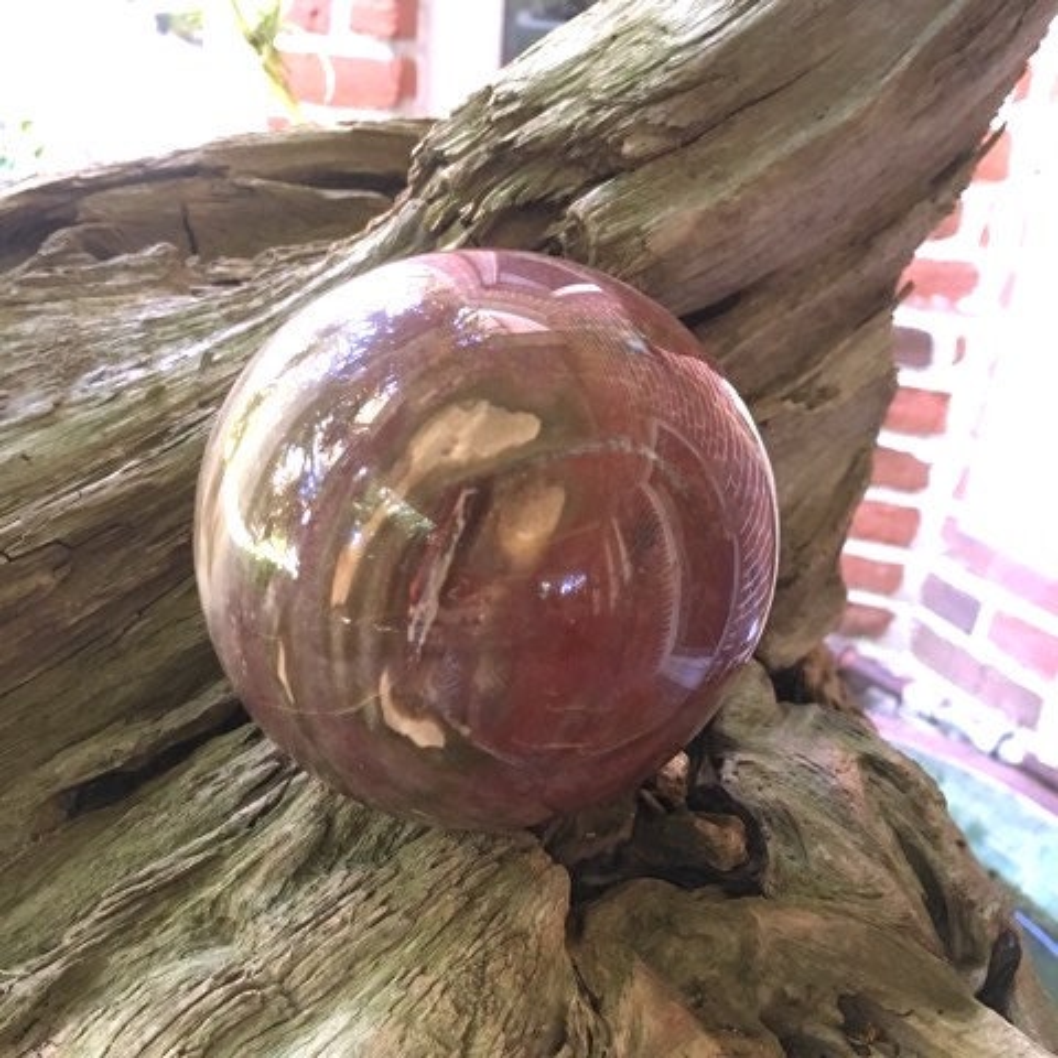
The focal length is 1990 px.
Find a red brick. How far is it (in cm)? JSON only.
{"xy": [349, 80], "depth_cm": 236.5}
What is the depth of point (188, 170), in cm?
174.3
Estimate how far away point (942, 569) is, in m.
2.325
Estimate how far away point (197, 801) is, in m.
1.464
